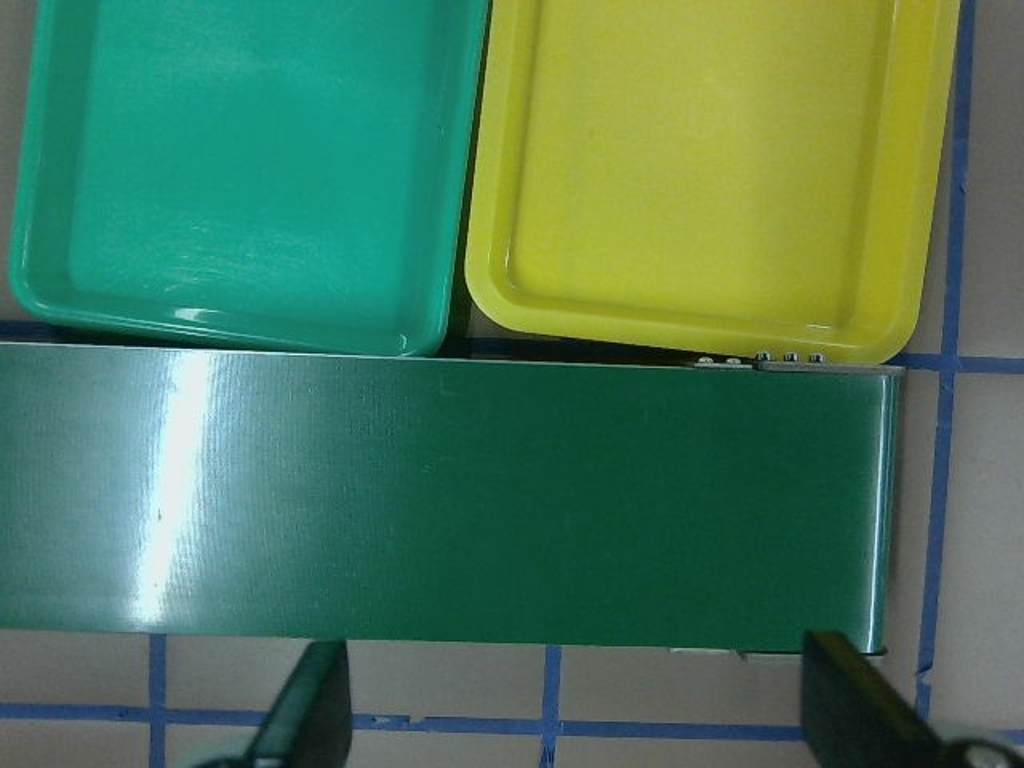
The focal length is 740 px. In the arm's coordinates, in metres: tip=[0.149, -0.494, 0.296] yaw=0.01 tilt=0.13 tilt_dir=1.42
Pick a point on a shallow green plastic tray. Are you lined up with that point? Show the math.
Shallow green plastic tray: at (244, 167)
Where the gripper would land: (531, 500)
Gap right in the image ≈ -0.166 m
Gap up in the image ≈ 0.194 m
Image right, in the arm's axes = (cos(yaw), sin(yaw)) = (cos(0.01), sin(0.01)) = (1.000, 0.010)
Image up, in the arm's axes = (-sin(yaw), cos(yaw)) = (-0.010, 1.000)
Move = gap right * image right + gap up * image up = -0.166 * (1.000, 0.010) + 0.194 * (-0.010, 1.000) = (-0.168, 0.192) m
Target = tip + move = (0.149, -0.494) + (-0.168, 0.192) = (-0.019, -0.302) m
Length of the move = sqrt((-0.168)^2 + 0.192^2) = 0.255 m
Lined up (within 0.02 m)? 0.255 >= 0.02, so no
